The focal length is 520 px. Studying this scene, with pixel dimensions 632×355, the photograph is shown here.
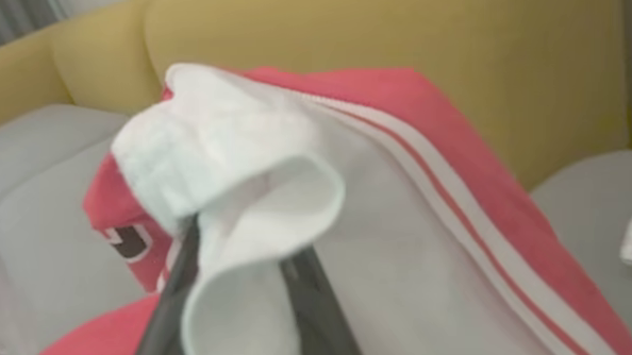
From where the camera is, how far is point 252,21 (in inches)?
39.65

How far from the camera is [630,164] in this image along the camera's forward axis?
2.075 feet

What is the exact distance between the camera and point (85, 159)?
4.184 ft

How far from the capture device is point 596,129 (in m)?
0.80

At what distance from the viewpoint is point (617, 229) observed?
519mm

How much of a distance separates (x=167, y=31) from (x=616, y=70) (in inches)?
39.38

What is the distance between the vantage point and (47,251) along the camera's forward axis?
892mm

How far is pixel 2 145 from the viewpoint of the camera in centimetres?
174.0

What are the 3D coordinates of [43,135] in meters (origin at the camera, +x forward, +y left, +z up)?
(1.652, 0.921, 0.143)

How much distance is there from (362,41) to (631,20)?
0.41m

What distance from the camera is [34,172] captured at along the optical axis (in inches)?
52.30

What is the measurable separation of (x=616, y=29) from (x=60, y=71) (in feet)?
7.54

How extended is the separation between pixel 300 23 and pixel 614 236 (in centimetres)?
58.2

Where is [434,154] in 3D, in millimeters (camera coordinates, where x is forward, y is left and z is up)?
(126, -27, 5)

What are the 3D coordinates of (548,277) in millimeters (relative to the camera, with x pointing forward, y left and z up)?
(129, -54, -23)

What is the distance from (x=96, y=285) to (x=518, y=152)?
61.6cm

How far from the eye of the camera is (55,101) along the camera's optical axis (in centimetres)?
238.2
